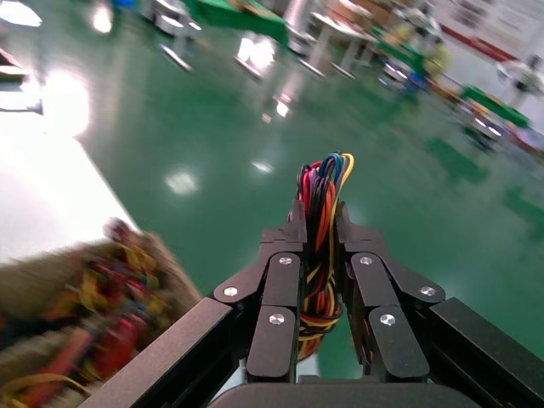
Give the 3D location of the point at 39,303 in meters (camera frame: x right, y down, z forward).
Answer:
(-0.297, 0.128, 0.490)

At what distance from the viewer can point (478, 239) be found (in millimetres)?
2704

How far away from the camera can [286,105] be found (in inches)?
130.05

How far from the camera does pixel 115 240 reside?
1.645 feet

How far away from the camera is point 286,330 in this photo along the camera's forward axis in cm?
8.5

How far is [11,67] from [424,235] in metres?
2.471

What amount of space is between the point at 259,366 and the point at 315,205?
0.082m

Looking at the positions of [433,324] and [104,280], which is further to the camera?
[104,280]

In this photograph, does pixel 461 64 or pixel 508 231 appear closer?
pixel 508 231

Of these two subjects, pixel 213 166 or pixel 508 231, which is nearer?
pixel 213 166

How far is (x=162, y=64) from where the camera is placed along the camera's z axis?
3.173 metres

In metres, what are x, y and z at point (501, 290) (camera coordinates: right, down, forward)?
(1.499, 0.565, 2.318)

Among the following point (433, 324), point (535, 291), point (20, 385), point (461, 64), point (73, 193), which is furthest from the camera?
point (461, 64)

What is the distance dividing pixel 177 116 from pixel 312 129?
1.118m

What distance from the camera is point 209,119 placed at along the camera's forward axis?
8.890 ft

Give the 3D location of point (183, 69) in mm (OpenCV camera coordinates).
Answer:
(-753, -1150, 3221)

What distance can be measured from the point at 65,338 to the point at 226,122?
2.429 metres

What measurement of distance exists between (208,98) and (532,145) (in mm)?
4054

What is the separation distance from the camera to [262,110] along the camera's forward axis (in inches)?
121.19

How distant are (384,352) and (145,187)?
6.586ft

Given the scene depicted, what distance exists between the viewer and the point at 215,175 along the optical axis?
2.216 m

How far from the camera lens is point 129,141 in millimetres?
2225

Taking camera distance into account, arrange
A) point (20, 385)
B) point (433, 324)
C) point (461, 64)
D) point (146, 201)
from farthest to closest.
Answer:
point (461, 64) > point (146, 201) > point (20, 385) > point (433, 324)
